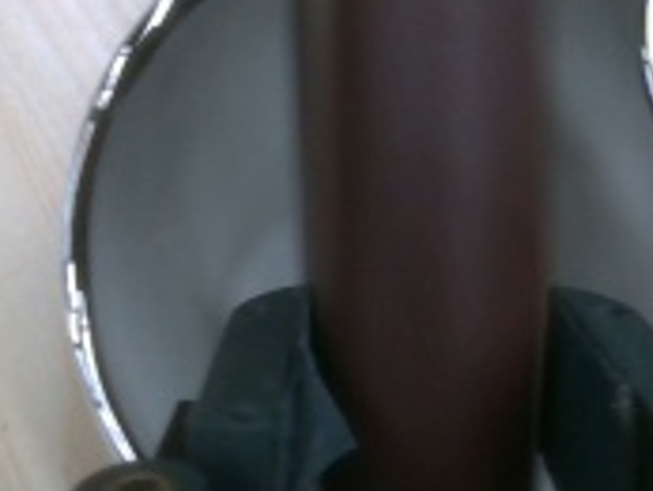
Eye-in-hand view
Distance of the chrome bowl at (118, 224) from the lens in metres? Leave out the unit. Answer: 0.142
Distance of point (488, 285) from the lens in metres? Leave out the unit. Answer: 0.088
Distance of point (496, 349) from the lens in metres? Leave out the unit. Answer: 0.089
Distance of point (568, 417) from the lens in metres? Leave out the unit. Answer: 0.089
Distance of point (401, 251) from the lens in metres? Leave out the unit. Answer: 0.088
